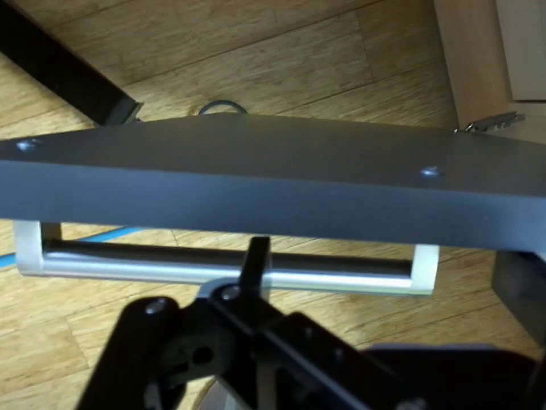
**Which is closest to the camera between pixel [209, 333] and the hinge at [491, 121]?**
pixel [209, 333]

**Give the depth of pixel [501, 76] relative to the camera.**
26.4 inches

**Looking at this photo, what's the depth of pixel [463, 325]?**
36.4 inches

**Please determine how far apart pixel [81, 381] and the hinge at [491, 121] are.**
40.3 inches

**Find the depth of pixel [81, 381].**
39.7 inches

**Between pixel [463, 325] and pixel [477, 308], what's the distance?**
2.0 inches

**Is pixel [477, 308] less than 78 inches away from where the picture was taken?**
yes

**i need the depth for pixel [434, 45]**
31.0 inches

